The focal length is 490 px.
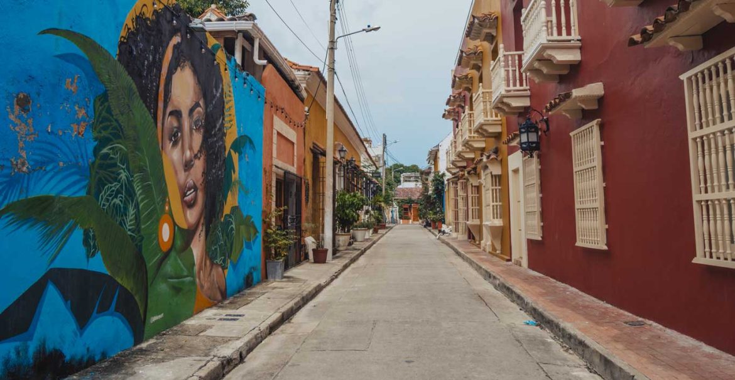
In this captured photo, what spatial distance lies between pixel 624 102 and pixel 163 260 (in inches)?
249

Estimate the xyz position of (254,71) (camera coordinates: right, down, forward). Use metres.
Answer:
(-2.39, -2.52, 10.37)

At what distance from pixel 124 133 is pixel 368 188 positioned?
26.4 m

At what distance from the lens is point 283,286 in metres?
9.66

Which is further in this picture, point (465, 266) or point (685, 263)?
point (465, 266)

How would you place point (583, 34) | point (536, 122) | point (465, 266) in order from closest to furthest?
1. point (583, 34)
2. point (536, 122)
3. point (465, 266)

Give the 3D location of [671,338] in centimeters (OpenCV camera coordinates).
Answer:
(325, 159, 521)

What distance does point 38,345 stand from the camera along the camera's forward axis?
3764mm

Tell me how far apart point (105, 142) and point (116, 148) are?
0.18m

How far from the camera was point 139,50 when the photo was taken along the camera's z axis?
210 inches

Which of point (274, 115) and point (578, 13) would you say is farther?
point (274, 115)

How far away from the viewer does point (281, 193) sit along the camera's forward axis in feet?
39.2

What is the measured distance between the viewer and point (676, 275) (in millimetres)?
5477

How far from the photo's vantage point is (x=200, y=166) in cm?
693

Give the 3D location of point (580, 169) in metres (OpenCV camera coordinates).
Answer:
(3.56, -0.34, 8.18)

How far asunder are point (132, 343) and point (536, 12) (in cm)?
833

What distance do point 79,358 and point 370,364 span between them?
2629mm

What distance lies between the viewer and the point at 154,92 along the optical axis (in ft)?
18.4

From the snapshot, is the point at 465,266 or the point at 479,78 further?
the point at 479,78

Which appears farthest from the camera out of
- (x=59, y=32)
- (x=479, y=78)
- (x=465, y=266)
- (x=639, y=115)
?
(x=479, y=78)

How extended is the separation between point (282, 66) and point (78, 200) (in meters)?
7.65

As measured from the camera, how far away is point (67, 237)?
13.4 ft

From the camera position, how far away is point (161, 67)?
228 inches
